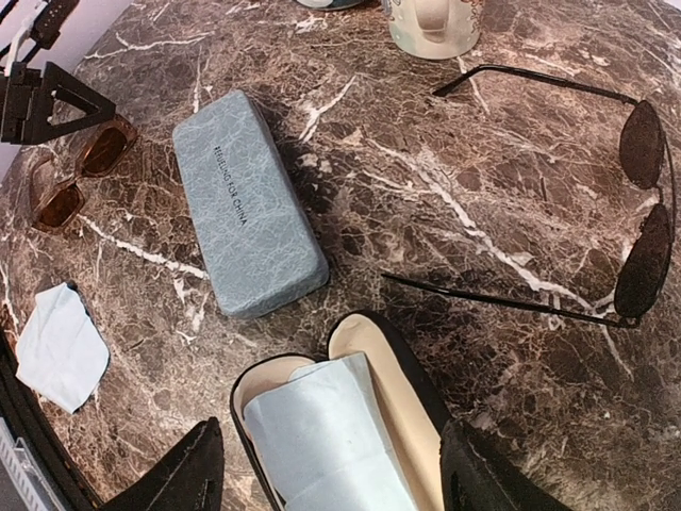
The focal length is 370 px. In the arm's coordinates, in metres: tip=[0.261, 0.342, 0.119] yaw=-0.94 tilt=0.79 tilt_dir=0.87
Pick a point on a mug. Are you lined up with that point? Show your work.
Mug: at (431, 29)
Going straight down, the gripper lands at: (373, 408)
Gap right in the picture ≈ 0.052 m
Gap up in the picture ≈ 0.207 m
Picture right, in the arm's axes = (cos(yaw), sin(yaw)) = (cos(-0.94), sin(-0.94)) = (0.590, -0.808)
Picture up, in the arm's axes = (-sin(yaw), cos(yaw)) = (0.808, 0.590)
Move = gap right · picture right + gap up · picture up = 0.052 · (0.590, -0.808) + 0.207 · (0.808, 0.590) = (0.198, 0.080) m
Target = tip + move = (0.261, 0.342) + (0.198, 0.080) = (0.459, 0.422) m
Length of the move = √(0.198² + 0.080²) = 0.214 m
Lined up (within 0.02 m)? 0.214 ≥ 0.02, so no
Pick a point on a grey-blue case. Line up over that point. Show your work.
Grey-blue case: at (263, 258)
Going straight down, the gripper lands at: (373, 408)
Gap right in the picture ≈ -0.057 m
Gap up in the picture ≈ 0.081 m
Picture right, in the arm's axes = (cos(yaw), sin(yaw)) = (cos(-0.94), sin(-0.94)) = (0.590, -0.808)
Picture up, in the arm's axes = (-sin(yaw), cos(yaw)) = (0.808, 0.590)
Move = gap right · picture right + gap up · picture up = -0.057 · (0.590, -0.808) + 0.081 · (0.808, 0.590) = (0.032, 0.094) m
Target = tip + move = (0.261, 0.342) + (0.032, 0.094) = (0.293, 0.436) m
Length of the move = √(0.032² + 0.094²) = 0.099 m
Lined up to begin with (within 0.02 m)? 0.099 ≥ 0.02, so no
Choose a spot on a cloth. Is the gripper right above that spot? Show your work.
Cloth: at (62, 353)
Going straight down, the gripper lands at: (373, 408)
Gap right in the picture ≈ -0.285 m
Gap up in the picture ≈ 0.017 m
Picture right, in the arm's axes = (cos(yaw), sin(yaw)) = (cos(-0.94), sin(-0.94)) = (0.590, -0.808)
Picture up, in the arm's axes = (-sin(yaw), cos(yaw)) = (0.808, 0.590)
Move = gap right · picture right + gap up · picture up = -0.285 · (0.590, -0.808) + 0.017 · (0.808, 0.590) = (-0.154, 0.240) m
Target = tip + move = (0.261, 0.342) + (-0.154, 0.240) = (0.107, 0.582) m
Length of the move = √((-0.154)² + 0.240²) = 0.285 m
Lined up (within 0.02 m)? 0.285 ≥ 0.02, so no
